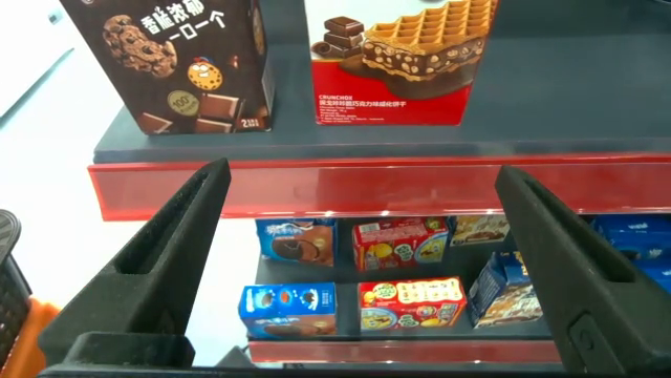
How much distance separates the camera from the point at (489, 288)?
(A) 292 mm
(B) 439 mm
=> B
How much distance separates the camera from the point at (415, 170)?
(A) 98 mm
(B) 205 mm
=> B
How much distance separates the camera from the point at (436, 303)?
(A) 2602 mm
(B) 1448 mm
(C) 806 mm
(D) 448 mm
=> D
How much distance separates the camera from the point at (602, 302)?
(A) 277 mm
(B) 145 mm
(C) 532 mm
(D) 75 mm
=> D
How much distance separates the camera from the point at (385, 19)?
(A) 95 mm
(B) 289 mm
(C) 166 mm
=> C
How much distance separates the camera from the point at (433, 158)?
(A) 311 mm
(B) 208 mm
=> B
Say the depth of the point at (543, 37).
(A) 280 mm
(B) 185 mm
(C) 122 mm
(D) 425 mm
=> A
